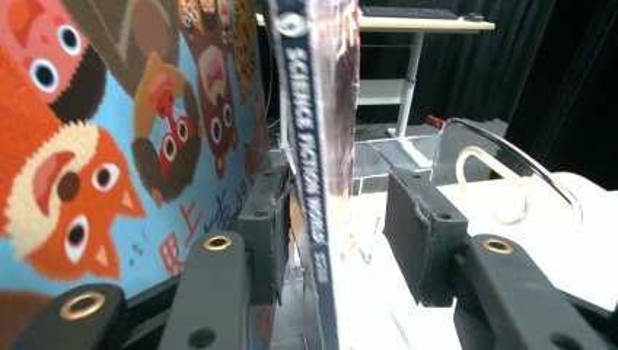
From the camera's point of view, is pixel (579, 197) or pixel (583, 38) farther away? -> pixel (583, 38)
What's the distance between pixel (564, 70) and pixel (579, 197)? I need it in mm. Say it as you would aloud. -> one thousand eighty-three millimetres
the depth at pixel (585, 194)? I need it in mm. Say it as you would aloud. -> four hundred fifty-one millimetres
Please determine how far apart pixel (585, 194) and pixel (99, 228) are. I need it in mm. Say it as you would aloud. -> five hundred eighty-seven millimetres
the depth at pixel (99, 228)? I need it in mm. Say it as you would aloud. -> sixty-five millimetres
